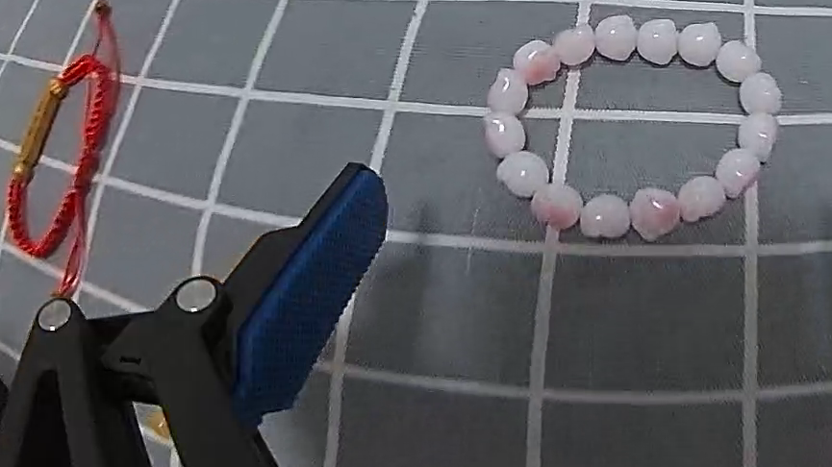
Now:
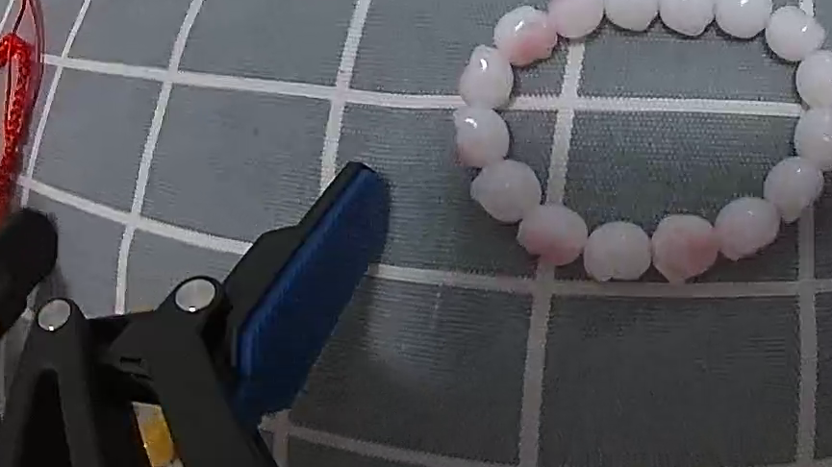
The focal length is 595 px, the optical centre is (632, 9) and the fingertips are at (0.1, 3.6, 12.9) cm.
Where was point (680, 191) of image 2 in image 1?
[652, 175]
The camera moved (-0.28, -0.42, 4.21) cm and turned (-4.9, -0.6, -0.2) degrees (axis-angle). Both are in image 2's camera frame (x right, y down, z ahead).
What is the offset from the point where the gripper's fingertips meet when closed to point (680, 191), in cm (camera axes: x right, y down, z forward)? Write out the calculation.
Same point in image 1: (652, 175)
Lens distortion: small
With the camera's turn undone = (652, 175) rotated by (4.9, 0.6, 0.2) degrees = (657, 121)
Disparity in y = 121 − 191 = -70 px
Pixels from centre = 121 − 9 = 112 px
Depth = (focal length × move down − pixels from centre × move ahead) / disparity = (595 × (-0.42) − 112 × 4.21) / (-70) = (-249.9 − 471.52) / (-70) = -721.42 / (-70) = 10.3 cm
Right of the camera ≈ 0.9 cm
Down from the camera ≈ 3.3 cm
Offset = (right, down, depth) − fingertips = (0.9, 3.3, 10.3) − (0.1, 3.6, 12.9) = (0.8, -0.3, -2.6) cm
Between the fingers? maybe
